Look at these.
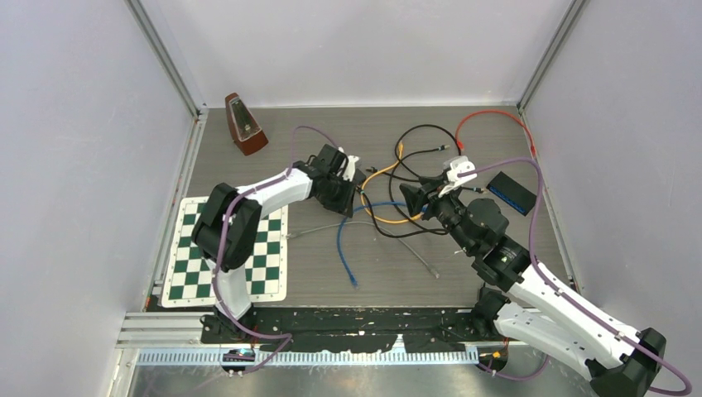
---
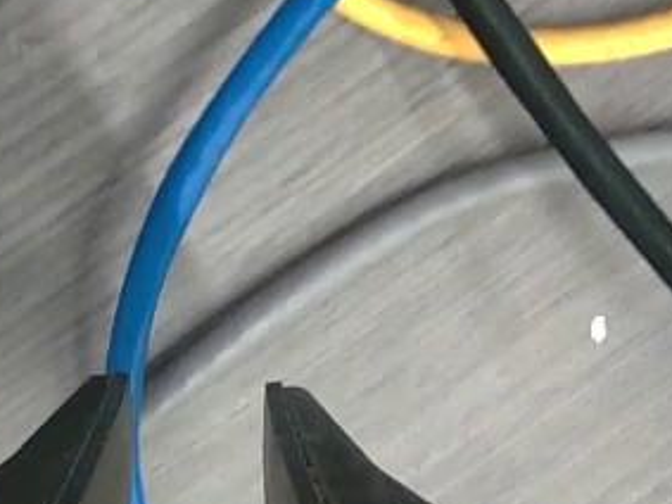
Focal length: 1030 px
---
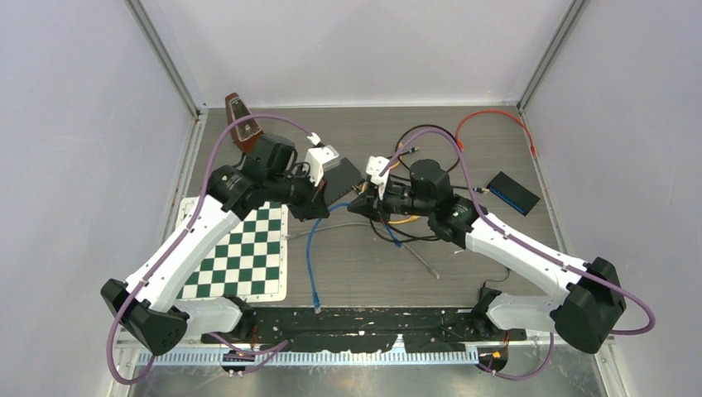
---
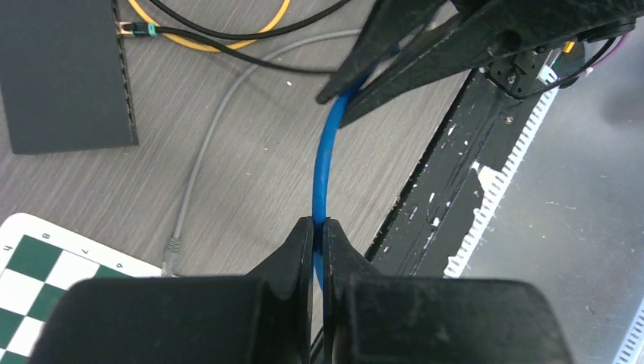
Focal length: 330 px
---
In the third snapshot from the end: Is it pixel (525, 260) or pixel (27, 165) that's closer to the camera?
Pixel (27, 165)
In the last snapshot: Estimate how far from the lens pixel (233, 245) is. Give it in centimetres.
Approximately 37.4 centimetres
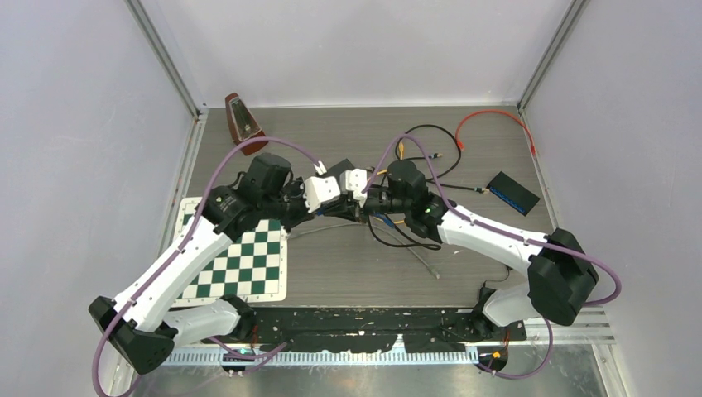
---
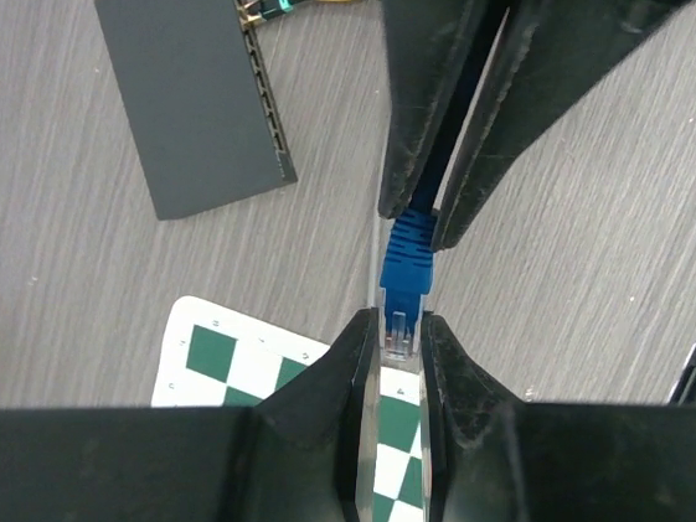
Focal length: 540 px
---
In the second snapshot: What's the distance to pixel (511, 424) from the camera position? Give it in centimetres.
Approximately 21.9 centimetres
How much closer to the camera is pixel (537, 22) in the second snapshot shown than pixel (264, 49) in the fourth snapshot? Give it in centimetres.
18.9 centimetres
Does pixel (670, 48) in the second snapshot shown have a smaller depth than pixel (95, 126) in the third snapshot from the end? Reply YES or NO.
YES
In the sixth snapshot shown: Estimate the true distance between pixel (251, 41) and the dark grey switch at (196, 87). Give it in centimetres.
Approximately 4.9 centimetres
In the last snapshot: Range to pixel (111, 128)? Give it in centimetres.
Approximately 42.4 centimetres
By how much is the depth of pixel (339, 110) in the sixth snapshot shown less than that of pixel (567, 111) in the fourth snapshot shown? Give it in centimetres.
11.1 centimetres
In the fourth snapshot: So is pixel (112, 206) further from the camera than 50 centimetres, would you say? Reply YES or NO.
NO
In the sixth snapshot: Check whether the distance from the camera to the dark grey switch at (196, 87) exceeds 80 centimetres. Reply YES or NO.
NO
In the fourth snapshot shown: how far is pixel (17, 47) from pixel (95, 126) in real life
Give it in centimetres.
Approximately 9.1 centimetres
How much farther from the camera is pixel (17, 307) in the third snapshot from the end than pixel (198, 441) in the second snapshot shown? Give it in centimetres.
13.7 centimetres
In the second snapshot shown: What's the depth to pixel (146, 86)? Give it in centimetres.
Approximately 15.6 centimetres
